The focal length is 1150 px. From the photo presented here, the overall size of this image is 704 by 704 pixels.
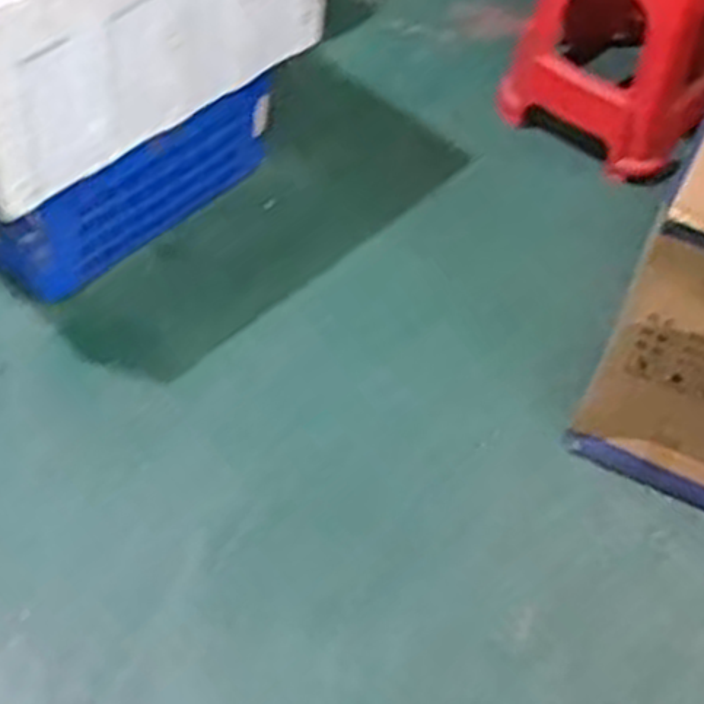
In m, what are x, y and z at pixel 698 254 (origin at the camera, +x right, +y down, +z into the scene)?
(0.434, -0.121, 1.444)

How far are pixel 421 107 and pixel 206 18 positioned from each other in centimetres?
79.9

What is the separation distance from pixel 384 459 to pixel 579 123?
803 mm

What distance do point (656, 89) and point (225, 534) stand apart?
1.061 meters

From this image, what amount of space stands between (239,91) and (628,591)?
1.015 meters

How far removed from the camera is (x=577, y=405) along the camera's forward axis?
5.825ft

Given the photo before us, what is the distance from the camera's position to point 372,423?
176.6cm

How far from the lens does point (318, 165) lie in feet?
6.756

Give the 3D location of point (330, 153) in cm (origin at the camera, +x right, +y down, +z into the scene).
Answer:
(-3.9, -35.0, 206.1)

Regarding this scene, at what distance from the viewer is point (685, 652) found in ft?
5.373

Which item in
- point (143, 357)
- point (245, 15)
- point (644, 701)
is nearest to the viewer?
point (644, 701)

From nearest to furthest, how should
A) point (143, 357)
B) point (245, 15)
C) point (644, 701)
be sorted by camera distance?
point (644, 701) < point (245, 15) < point (143, 357)

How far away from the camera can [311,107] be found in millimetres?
2031

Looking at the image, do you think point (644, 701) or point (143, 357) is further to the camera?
point (143, 357)

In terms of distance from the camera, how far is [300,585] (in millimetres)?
1646

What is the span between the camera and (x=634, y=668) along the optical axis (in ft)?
5.316

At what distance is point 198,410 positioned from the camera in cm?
175.9

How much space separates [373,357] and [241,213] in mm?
401

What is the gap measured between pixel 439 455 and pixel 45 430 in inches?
23.72

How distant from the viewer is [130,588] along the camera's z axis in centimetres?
159.9

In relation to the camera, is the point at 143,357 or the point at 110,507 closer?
the point at 110,507

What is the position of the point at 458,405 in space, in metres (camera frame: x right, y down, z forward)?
(0.169, 0.087, 1.819)

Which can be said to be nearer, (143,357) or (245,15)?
(245,15)
